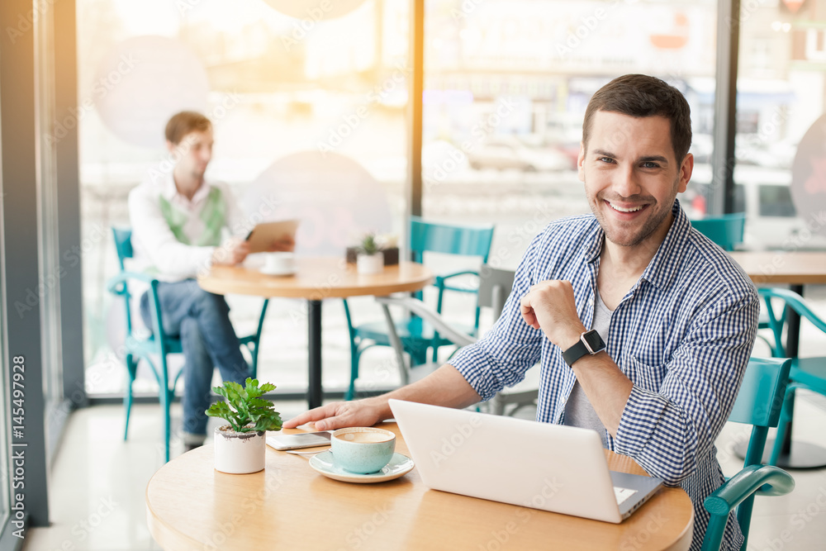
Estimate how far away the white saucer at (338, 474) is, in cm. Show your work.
Edges: (308, 463), (414, 466)
Real size ≈ 16.7 cm
Size in the image = √((414 - 308)² + (466 - 463)²) = 106 px
Focal length ≈ 790 px
Distance from the camera = focal length · real size / size in the image = 790 · 16.7 / 106 = 124.5 cm
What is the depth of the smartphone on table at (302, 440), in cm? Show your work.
Edges: (266, 443), (330, 439)
Real size ≈ 11.4 cm
Size in the image = √((330 - 266)² + (443 - 439)²) = 64 px
Distance from the camera = focal length · real size / size in the image = 790 · 11.4 / 64 = 140.7 cm
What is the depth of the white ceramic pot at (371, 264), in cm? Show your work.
Edges: (356, 263), (383, 263)
Real size ≈ 11.8 cm
Size in the image = 383 - 356 = 27 px
Distance from the camera = focal length · real size / size in the image = 790 · 11.8 / 27 = 345.3 cm
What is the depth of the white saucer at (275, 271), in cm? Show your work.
Edges: (259, 270), (294, 272)
Real size ≈ 14.6 cm
Size in the image = √((294 - 259)² + (272 - 270)²) = 35 px
Distance from the camera = focal length · real size / size in the image = 790 · 14.6 / 35 = 329.5 cm
